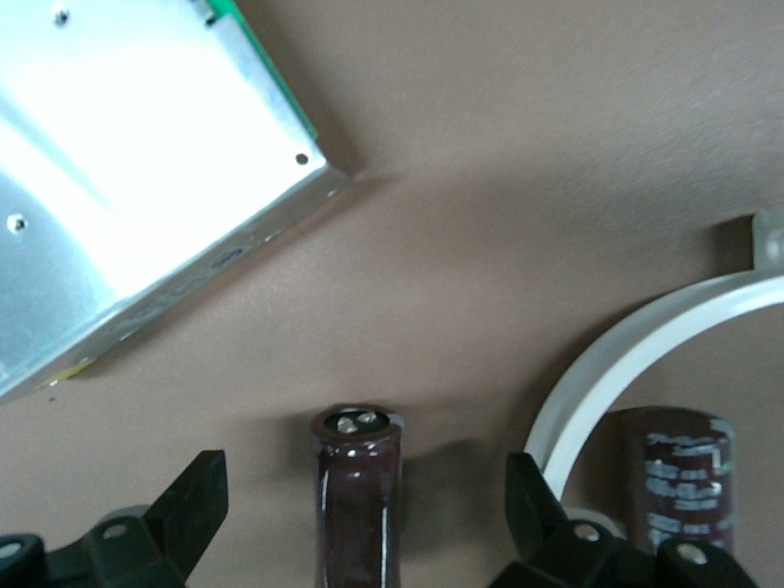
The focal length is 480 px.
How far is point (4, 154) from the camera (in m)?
0.123
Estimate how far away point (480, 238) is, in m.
0.156
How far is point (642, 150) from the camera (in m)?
0.148
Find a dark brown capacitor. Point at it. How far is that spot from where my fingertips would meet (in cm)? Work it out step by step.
Where the fingertips would meet: pixel (366, 478), depth ≈ 16.4 cm
Dark brown capacitor: pixel (358, 502), depth ≈ 14.6 cm
Ahead = object depth - fingertip depth = 14.6 - 16.4 = -1.8 cm
Right of the fingertips ≈ -0.1 cm
Down from the fingertips ≈ 0.1 cm
Total distance = √(ahead² + right² + down²) = √((-1.8)² + (-0.1)² + 0.1²) = 1.8 cm
